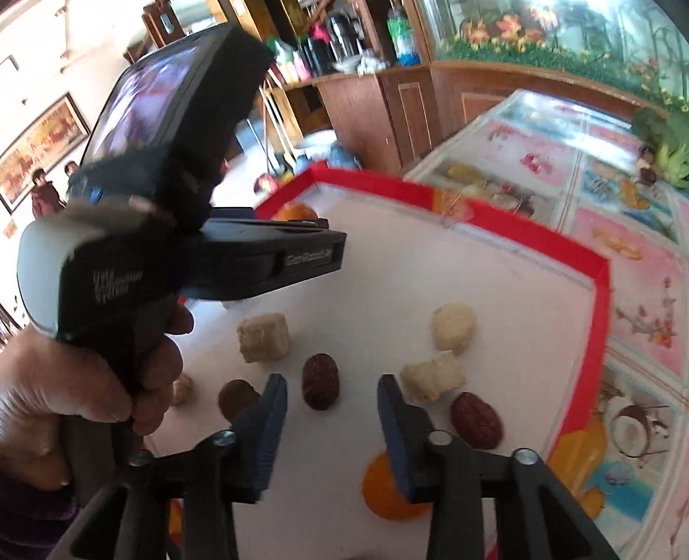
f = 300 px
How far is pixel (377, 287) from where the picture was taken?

18.3cm

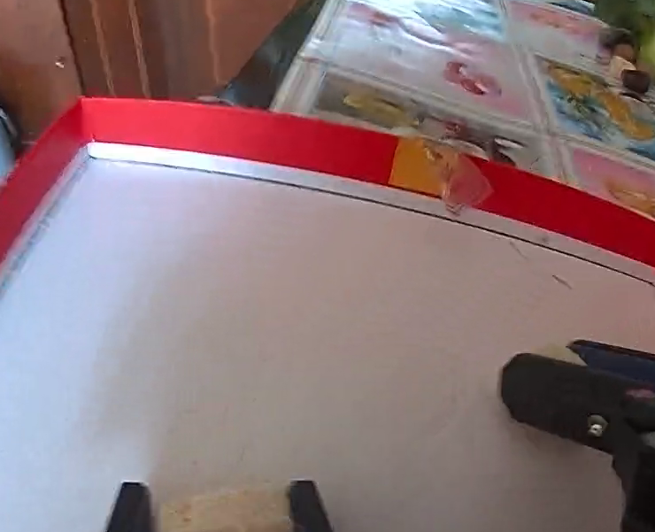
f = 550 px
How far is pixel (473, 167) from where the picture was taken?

19.4cm

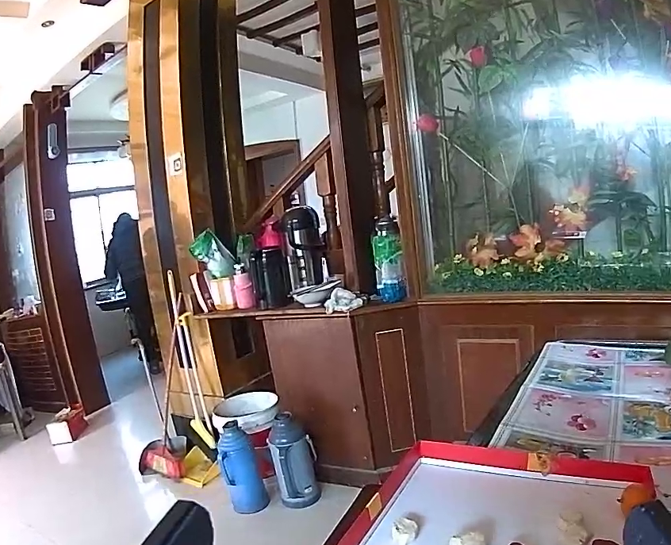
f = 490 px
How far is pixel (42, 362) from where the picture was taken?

334.4cm

